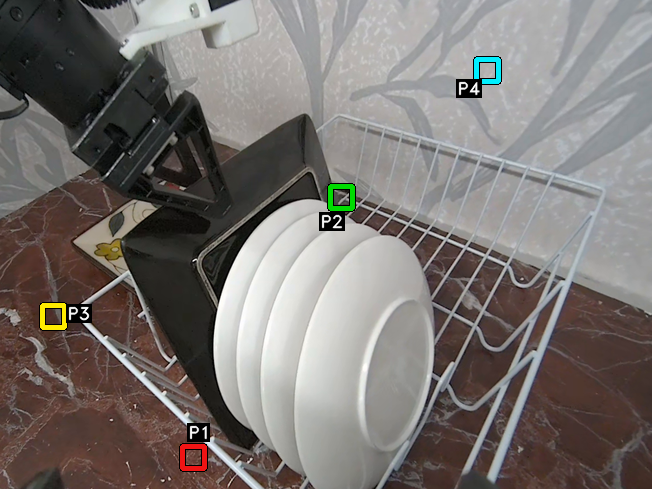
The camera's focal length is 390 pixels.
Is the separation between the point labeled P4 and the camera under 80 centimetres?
yes
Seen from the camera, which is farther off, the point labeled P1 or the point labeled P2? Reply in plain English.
The farther one is the point labeled P2.
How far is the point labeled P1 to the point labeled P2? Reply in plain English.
I'd say 43.3 centimetres.
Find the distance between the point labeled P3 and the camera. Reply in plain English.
Approximately 45.0 centimetres.
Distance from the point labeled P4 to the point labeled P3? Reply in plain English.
61.0 centimetres or so.
